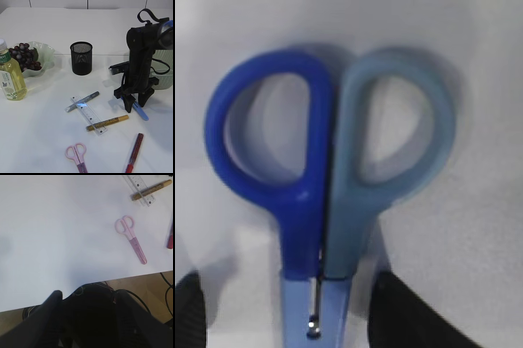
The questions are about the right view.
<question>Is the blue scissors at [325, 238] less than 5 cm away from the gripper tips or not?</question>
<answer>Yep</answer>
